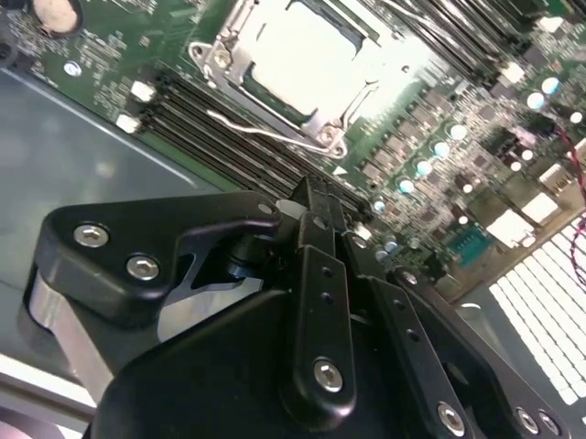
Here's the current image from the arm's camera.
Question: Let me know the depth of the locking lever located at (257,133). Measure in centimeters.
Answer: I'd say 21 centimeters.

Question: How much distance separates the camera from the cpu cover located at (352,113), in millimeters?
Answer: 199 millimeters or so.

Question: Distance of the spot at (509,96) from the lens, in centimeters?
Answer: The depth is 20 centimeters.

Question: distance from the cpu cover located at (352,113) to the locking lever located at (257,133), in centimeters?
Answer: Roughly 5 centimeters in a straight line.

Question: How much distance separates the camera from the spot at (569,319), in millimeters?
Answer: 170 millimeters.

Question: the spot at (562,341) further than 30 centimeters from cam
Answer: no

